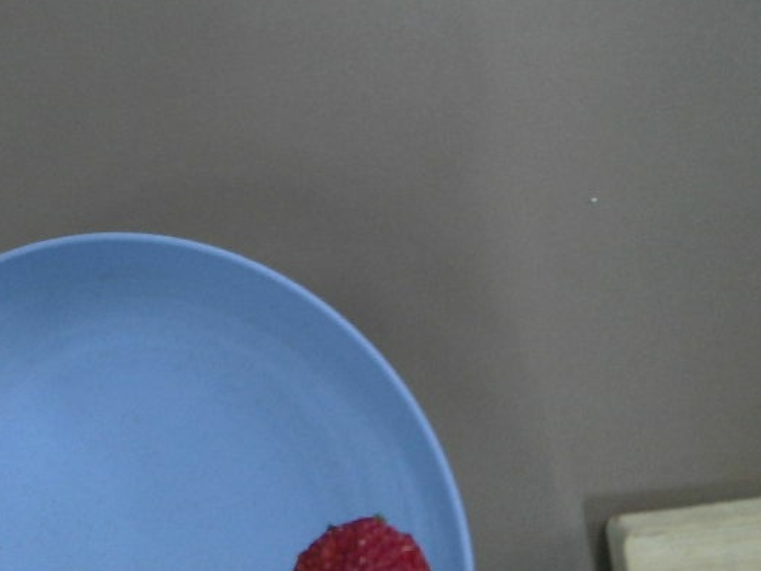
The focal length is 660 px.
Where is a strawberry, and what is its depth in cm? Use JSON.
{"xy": [361, 561], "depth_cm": 11.8}
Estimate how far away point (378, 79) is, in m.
0.249
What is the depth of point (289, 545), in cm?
24.4
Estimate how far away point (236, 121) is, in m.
0.254
